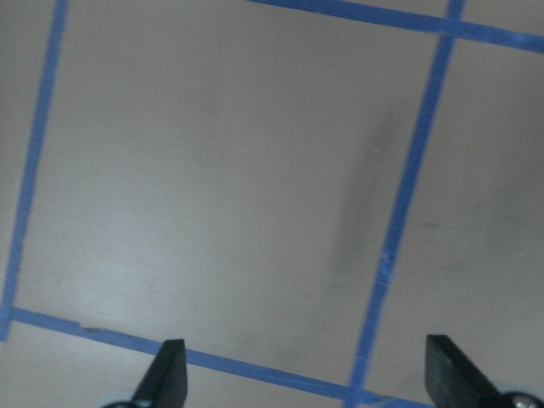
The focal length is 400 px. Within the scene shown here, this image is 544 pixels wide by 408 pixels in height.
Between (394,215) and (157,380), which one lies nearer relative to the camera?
(157,380)

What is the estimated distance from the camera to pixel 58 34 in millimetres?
258

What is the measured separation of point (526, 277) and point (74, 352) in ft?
0.998

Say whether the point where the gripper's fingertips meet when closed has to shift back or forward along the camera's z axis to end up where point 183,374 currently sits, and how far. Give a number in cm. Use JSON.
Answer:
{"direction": "back", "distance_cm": 1.8}

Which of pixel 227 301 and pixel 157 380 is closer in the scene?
pixel 157 380

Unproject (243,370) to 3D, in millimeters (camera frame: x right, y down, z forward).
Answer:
(-20, 112, 266)

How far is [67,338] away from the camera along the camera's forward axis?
0.273 meters

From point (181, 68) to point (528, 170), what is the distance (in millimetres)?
227

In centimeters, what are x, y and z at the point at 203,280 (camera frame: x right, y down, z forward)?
(-4.7, 5.1, 26.3)

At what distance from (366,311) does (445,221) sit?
0.251 ft

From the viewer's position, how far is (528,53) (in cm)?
23.8

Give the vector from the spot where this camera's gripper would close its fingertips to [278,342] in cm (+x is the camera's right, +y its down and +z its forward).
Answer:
(-0.9, 3.5, 10.3)

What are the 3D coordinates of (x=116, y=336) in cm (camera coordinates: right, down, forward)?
(-10.8, 9.1, 27.1)

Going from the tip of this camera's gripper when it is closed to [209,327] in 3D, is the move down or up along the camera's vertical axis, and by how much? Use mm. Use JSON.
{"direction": "down", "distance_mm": 25}

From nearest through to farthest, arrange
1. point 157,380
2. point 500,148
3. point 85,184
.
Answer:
1. point 157,380
2. point 500,148
3. point 85,184

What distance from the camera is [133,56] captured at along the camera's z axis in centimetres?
25.6

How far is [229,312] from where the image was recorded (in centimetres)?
26.4

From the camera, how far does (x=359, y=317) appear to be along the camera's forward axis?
258 mm

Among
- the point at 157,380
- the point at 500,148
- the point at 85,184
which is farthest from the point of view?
the point at 85,184

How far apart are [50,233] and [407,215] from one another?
0.238 meters

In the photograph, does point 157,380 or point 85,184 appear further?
point 85,184

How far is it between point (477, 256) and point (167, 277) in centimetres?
20.1

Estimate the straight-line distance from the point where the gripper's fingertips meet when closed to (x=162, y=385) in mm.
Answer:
63

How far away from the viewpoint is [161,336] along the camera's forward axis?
26.8 cm

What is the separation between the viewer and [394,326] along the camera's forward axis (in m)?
0.256

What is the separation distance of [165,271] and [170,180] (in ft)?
0.200

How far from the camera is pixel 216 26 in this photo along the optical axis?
0.251 m
